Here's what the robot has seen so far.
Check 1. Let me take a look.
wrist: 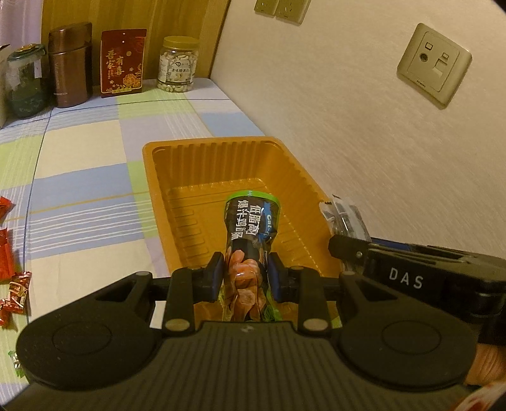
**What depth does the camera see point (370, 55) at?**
About 0.260 m.

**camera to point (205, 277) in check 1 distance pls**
About 0.106 m.

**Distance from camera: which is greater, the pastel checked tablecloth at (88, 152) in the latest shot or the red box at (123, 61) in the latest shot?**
The red box.

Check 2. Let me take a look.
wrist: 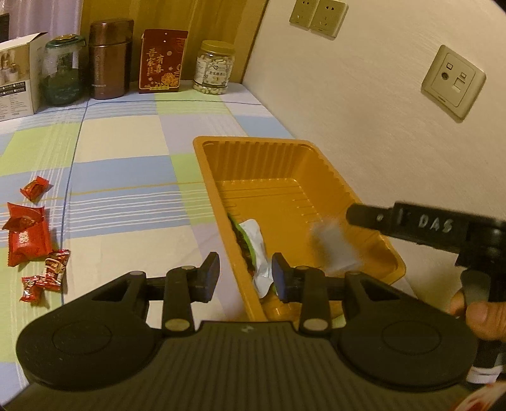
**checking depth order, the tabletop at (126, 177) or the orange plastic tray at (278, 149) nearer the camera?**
The tabletop.

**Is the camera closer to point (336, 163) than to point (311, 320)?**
No.

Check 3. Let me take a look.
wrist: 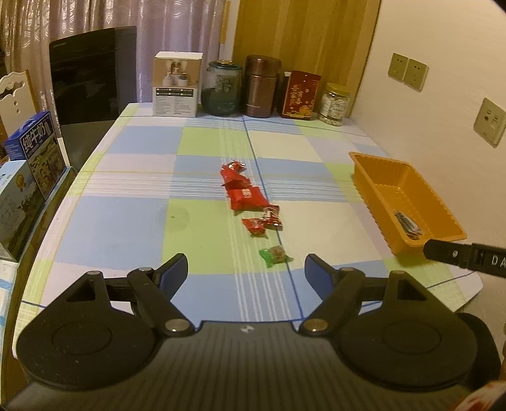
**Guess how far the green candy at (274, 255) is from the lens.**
About 0.324 m.

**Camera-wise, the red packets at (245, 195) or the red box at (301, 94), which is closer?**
The red packets.

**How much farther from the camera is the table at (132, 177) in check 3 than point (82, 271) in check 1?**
0.214 m.

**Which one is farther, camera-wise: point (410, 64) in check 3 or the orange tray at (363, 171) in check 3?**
Point (410, 64) in check 3.

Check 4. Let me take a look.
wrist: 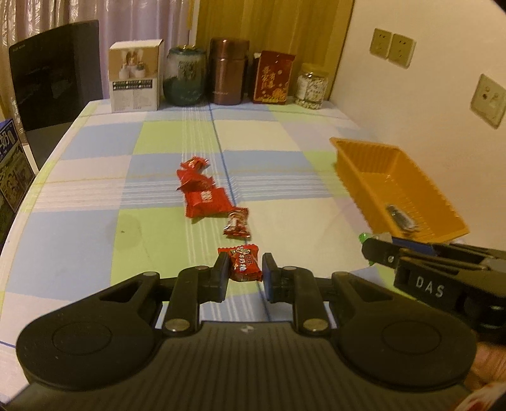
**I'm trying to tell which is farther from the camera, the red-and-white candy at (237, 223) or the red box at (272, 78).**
The red box.

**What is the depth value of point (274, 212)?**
About 0.358 m.

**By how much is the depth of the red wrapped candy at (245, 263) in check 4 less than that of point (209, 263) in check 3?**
0.173 m.

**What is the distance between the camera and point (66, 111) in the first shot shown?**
About 0.394 m.

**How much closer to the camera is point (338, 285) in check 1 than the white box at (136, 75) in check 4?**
0.399 m.

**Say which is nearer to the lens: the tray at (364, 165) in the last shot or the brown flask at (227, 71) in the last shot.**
The tray.

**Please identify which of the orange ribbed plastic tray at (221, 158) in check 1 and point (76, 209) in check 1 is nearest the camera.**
Point (76, 209) in check 1.

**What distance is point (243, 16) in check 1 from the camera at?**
About 0.467 m.

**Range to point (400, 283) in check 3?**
About 0.078 m.

